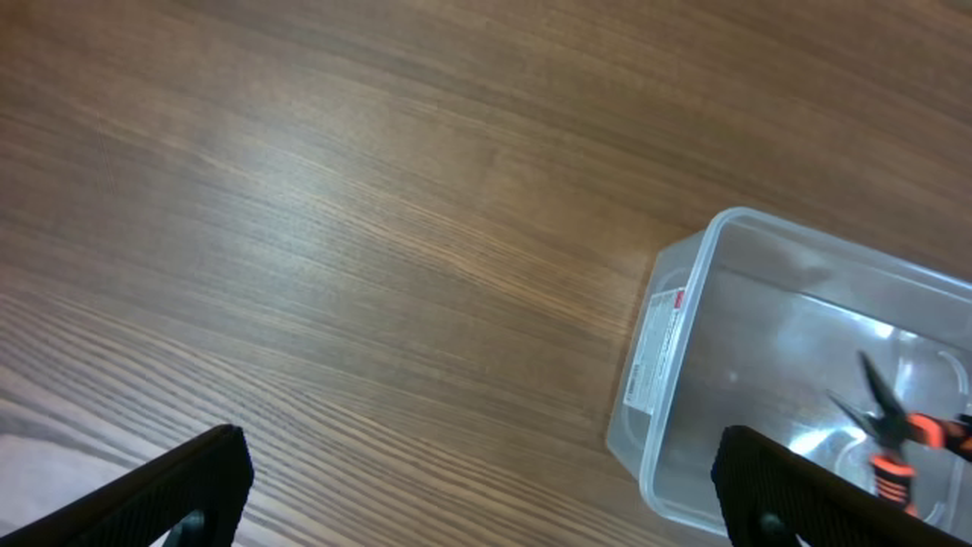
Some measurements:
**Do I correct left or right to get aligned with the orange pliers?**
right

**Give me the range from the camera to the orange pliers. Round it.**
approx. 14 in

